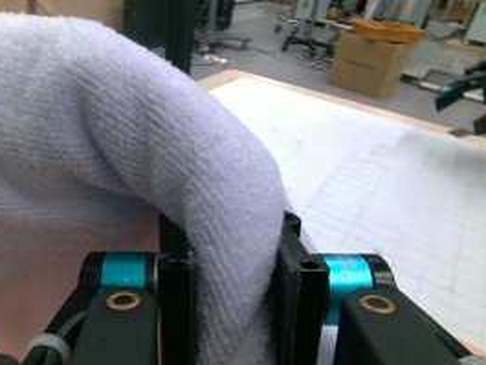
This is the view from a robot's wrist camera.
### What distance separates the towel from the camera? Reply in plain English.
The towel lies at roughly 84 mm from the camera.

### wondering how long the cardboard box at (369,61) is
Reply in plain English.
The length of the cardboard box at (369,61) is about 456 mm.

